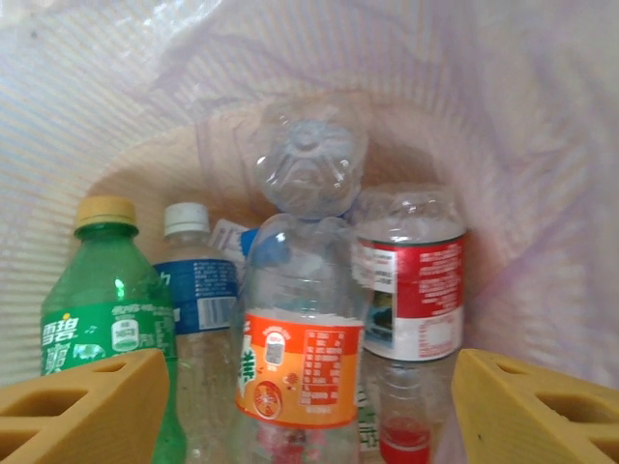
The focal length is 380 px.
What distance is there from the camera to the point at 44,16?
0.450ft

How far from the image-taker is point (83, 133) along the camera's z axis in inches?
7.48

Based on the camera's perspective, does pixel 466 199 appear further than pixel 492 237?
Yes

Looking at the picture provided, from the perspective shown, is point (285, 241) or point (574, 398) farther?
point (285, 241)

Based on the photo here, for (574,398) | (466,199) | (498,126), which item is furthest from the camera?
(466,199)

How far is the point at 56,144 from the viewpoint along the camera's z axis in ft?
0.611

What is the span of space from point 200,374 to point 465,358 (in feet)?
0.577

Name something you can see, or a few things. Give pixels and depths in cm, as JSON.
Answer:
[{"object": "orange-label bottle", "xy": [299, 319], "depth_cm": 15.8}, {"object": "pink liner", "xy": [503, 116], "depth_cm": 11.8}]

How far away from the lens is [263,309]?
0.164 meters

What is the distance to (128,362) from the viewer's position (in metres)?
0.083

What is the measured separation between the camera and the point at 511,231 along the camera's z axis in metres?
0.147

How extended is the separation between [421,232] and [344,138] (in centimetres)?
6.0

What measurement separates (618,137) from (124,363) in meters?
0.111

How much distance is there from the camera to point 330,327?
159 mm

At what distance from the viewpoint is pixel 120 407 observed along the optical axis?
0.073 meters

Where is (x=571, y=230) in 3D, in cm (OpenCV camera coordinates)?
(6.9, 0.0, 9.9)

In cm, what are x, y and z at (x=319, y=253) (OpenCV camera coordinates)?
(0.6, 1.2, 18.4)

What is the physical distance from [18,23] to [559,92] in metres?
0.176
